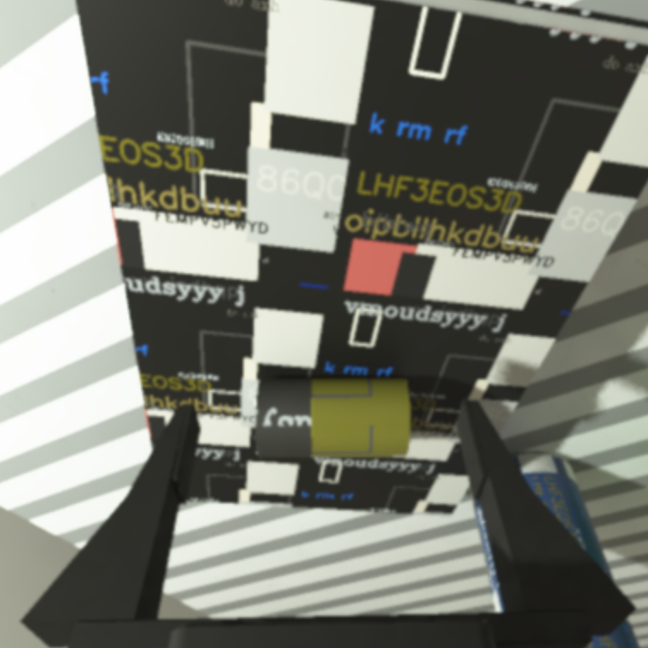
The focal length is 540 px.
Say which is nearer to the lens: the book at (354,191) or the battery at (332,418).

The book

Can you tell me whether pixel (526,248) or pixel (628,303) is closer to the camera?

Pixel (526,248)

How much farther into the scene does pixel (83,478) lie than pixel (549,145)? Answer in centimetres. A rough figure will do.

18cm

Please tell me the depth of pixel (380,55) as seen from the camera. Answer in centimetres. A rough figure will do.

15cm

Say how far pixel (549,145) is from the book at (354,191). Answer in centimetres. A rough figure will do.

6cm

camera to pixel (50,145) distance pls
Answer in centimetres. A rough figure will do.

20cm

